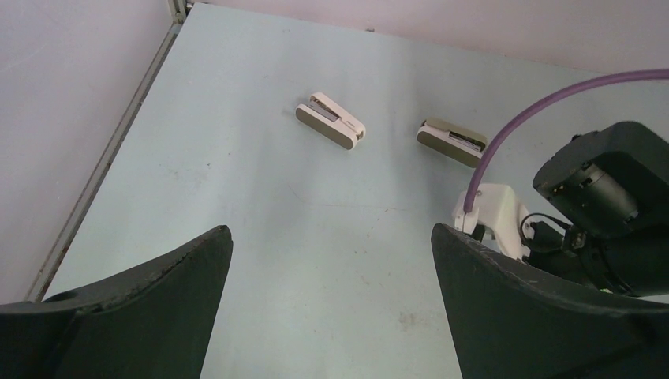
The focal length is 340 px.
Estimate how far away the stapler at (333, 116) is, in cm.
51.0
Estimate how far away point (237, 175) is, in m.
0.456
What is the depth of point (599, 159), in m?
0.211
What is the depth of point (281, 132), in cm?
50.3
